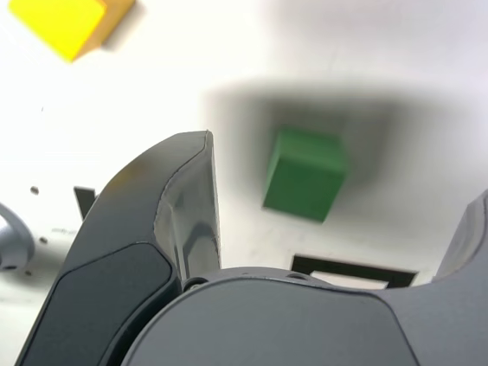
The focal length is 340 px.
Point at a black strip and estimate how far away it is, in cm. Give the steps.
Position in the image: (306, 265)
Edge pixels: (293, 264), (411, 282)
Size in pixels = sqrt((411 - 293)^2 + (282 - 264)^2) = 119 px
True size ≈ 9.5 cm
Distance = focal length * true size / size in pixels = 340 * 9.5 / 119 = 27.1 cm
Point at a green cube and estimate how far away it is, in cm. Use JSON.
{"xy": [308, 165], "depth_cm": 18.9}
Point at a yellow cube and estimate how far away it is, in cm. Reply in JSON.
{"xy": [71, 1], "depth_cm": 16.3}
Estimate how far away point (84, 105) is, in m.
0.242
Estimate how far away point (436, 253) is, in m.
0.253
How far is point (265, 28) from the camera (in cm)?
19.0
